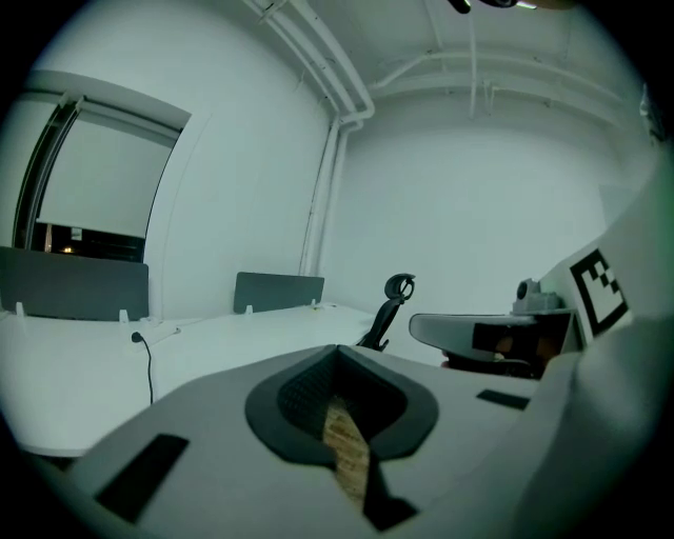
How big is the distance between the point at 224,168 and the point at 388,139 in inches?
63.44

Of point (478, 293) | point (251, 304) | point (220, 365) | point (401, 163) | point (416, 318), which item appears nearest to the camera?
point (416, 318)

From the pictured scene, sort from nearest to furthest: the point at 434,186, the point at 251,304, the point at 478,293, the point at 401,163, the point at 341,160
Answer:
the point at 251,304, the point at 478,293, the point at 434,186, the point at 401,163, the point at 341,160

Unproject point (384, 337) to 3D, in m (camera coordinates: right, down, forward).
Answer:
(0.415, 0.602, 1.341)

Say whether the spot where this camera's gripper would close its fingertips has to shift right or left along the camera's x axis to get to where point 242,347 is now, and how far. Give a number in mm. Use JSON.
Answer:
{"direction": "left", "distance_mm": 370}

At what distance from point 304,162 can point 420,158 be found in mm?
1102

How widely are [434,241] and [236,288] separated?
4.817ft

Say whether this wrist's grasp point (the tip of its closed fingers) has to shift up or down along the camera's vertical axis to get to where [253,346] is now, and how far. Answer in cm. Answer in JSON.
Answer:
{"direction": "down", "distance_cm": 24.6}

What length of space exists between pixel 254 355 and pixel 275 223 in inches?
33.88

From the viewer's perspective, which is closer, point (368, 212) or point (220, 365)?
point (220, 365)

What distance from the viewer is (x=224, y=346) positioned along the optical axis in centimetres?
48.8

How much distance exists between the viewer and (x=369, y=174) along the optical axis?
1.473 m

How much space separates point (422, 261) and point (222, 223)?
1.449 m

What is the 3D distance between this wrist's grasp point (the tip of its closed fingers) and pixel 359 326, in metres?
0.965

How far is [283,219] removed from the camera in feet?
3.671

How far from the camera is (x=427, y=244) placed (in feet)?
4.087

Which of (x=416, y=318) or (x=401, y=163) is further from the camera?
(x=401, y=163)

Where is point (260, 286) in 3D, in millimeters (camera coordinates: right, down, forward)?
(-463, 99, 896)

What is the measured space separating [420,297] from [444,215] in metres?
0.740

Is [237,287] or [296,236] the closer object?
[237,287]

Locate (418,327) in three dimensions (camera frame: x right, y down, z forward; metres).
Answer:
(0.077, 0.056, 0.140)

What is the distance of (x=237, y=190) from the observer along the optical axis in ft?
2.567

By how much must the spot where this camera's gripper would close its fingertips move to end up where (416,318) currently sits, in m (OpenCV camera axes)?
(0.068, -0.006, 0.034)

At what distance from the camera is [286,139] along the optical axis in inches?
38.60

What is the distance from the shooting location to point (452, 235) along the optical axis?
3.813ft

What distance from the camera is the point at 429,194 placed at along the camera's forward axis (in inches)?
48.99

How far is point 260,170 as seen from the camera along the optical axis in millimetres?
877
